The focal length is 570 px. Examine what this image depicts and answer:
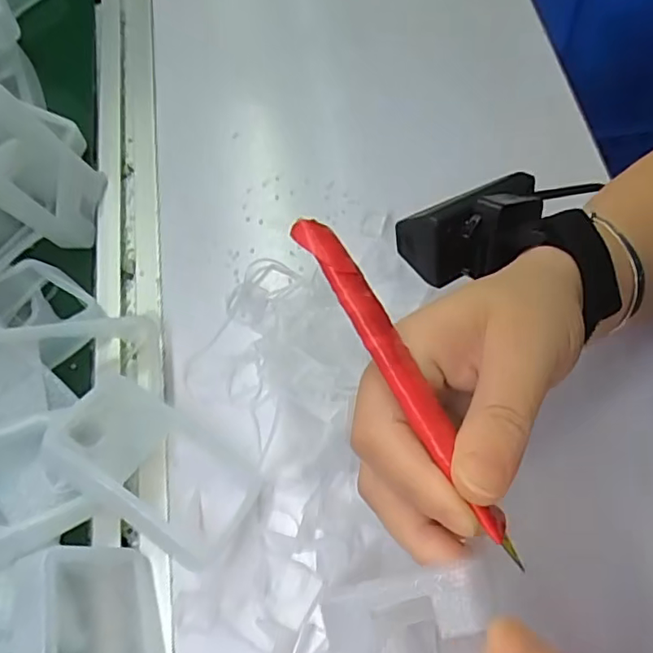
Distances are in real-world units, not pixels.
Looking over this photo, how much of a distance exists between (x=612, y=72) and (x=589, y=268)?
78.4 centimetres

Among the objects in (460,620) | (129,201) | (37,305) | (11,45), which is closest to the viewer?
(460,620)

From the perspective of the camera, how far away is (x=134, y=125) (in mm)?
458

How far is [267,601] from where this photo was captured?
269mm

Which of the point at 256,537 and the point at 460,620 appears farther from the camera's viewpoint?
the point at 256,537

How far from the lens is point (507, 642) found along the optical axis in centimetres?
14.0

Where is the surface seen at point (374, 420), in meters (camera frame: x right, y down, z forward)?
(0.014, 0.027, 0.161)

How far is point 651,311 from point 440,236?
126mm

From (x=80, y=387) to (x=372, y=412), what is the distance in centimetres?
25.2

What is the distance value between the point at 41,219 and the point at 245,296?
0.125 meters

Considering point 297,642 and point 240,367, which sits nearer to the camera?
point 297,642

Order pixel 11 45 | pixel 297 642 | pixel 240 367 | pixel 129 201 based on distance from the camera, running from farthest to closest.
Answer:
pixel 11 45
pixel 129 201
pixel 240 367
pixel 297 642

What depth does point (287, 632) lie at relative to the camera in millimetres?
261

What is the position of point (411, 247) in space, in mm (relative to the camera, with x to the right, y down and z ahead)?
(40, -35, 262)

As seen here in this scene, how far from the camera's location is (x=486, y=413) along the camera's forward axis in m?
0.158

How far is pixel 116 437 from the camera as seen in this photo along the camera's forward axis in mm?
310

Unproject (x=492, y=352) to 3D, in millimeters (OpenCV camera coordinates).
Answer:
(51, 8, 168)

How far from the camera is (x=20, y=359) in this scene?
0.322m

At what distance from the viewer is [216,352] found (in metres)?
0.341

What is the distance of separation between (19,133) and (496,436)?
34.4cm

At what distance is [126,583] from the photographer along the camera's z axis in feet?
0.900

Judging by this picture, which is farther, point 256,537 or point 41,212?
point 41,212

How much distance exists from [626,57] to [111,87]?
711mm
